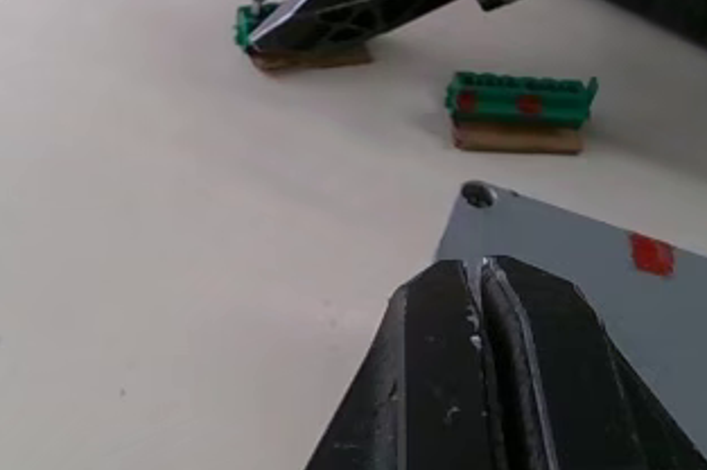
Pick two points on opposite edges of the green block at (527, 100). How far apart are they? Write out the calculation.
Physical span ~ 4.8 cm
Opposite edges: (445, 95), (590, 104)
Apparent span = sqrt((590 - 445)**2 + (104 - 95)**2) = 145 px
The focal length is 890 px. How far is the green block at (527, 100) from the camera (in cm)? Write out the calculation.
Depth = focal length * physical span / apparent span = 890 * 4.8 / 145 = 29.5 cm
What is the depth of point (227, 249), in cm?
24.7
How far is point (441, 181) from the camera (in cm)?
27.8
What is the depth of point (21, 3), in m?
0.30
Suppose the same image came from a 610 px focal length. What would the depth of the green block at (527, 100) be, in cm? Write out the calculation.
Depth = focal length * physical span / apparent span = 610 * 4.8 / 145 = 20.2 cm
